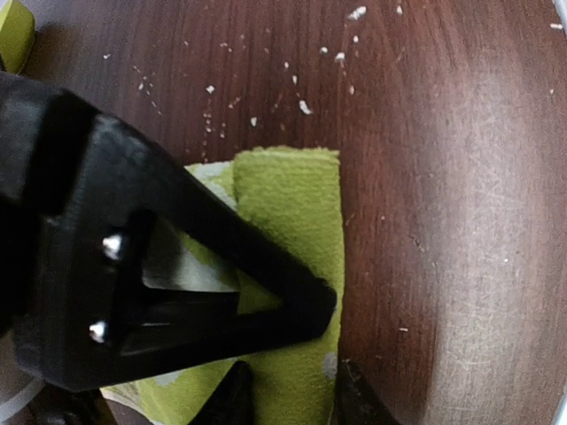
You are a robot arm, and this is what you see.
camera range to pixel (473, 251) ... 87 millimeters
pixel (549, 210)/pixel (345, 26) farther from lens ... pixel (345, 26)
pixel (221, 207) camera range ... 65 millimeters
dist pixel (549, 210) to pixel (221, 207) ... 105 millimeters
